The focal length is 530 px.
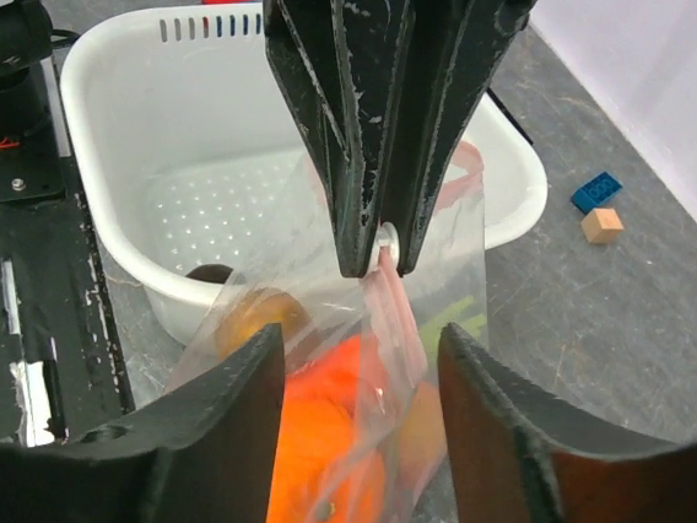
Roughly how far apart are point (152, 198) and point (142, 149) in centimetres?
4.7

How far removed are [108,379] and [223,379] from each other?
0.359 meters

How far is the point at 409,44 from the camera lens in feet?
0.418

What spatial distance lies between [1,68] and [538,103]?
63.4cm

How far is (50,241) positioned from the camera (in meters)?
0.469

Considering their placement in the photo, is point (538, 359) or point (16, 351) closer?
point (16, 351)

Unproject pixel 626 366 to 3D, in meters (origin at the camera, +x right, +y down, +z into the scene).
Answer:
(0.285, 0.107, 0.528)

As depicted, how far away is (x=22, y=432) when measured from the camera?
0.380 m

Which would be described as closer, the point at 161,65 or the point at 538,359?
the point at 161,65

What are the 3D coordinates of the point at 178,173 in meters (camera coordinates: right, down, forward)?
(-0.169, -0.087, 0.536)

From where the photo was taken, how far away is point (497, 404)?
0.088 metres

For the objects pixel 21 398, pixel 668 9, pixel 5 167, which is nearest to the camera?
pixel 21 398

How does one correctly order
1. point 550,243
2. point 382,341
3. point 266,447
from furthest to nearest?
point 550,243
point 382,341
point 266,447

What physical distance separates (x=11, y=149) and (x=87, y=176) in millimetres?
220

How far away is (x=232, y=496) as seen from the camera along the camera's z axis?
0.090 m

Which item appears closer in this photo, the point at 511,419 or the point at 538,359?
the point at 511,419

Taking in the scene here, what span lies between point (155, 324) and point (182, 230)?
0.099 m

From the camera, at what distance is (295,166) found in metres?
0.574

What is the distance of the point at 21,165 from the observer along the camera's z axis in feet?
1.629

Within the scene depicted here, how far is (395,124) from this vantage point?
0.131 m

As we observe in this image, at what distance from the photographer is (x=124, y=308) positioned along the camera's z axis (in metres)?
0.452

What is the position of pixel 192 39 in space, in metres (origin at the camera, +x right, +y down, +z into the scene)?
(-0.133, -0.188, 0.458)

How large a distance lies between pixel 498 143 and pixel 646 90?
1.377 feet
